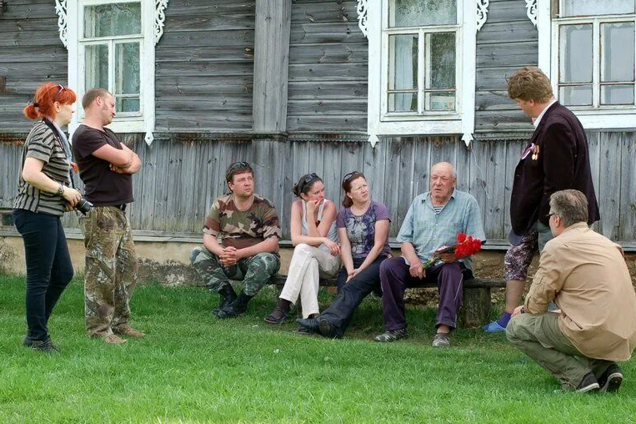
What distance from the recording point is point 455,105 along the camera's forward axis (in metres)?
9.15

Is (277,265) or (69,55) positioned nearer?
(277,265)

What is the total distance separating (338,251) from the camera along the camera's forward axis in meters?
8.13

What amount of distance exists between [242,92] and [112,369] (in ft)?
15.5

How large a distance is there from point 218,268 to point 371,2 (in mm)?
3062

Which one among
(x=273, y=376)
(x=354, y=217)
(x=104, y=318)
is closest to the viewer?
(x=273, y=376)

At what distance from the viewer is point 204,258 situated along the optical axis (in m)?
8.52

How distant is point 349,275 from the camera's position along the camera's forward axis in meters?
7.92

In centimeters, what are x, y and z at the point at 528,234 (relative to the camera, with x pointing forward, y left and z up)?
(733, -162, -18)

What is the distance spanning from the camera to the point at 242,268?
846 centimetres

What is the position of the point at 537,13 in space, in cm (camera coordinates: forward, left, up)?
(881, -203, 183)

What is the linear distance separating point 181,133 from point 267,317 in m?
2.80

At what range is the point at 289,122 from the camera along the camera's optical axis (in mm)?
9718

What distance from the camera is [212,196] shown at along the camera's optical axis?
10.1 m

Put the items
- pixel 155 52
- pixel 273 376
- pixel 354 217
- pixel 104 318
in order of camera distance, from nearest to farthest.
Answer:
pixel 273 376 < pixel 104 318 < pixel 354 217 < pixel 155 52

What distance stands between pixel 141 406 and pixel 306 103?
533cm

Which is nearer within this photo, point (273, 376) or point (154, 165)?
point (273, 376)

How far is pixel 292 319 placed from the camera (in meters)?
8.34

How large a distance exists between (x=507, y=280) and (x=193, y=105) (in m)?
4.19

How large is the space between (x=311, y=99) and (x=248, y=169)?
1.55m

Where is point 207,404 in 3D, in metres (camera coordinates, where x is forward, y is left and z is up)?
(4.90, 0.57, -0.99)

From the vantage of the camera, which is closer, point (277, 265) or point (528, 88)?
point (528, 88)

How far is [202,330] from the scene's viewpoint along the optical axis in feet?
24.5
